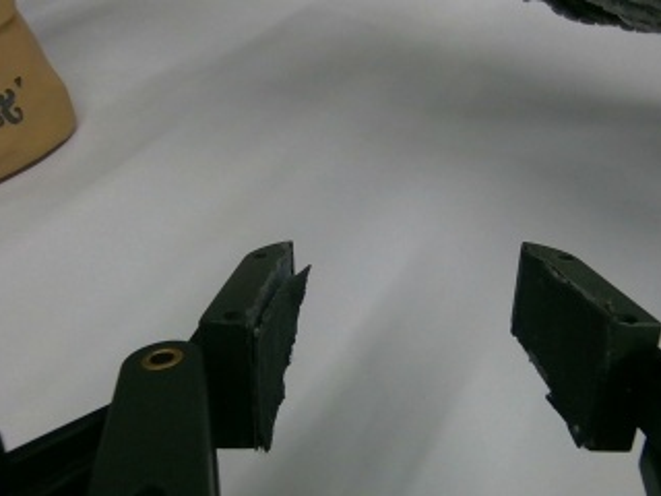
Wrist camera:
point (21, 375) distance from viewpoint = 165 mm
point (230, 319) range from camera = 73 mm
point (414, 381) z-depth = 168 mm
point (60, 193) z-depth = 210 mm
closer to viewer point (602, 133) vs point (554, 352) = Point (554, 352)
